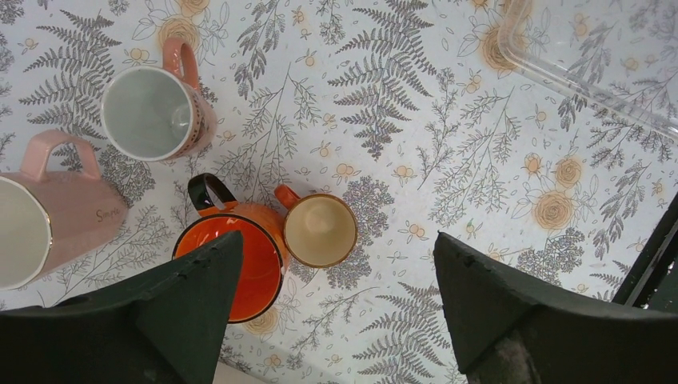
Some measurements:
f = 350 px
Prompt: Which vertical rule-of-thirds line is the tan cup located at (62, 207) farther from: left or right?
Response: right

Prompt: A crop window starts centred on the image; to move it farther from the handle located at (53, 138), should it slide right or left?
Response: right

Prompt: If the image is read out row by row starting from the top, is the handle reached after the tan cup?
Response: no

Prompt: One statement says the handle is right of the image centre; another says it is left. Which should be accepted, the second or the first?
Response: the second

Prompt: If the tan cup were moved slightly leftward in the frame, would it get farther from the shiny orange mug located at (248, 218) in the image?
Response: yes

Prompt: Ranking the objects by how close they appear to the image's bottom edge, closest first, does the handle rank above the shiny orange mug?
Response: no

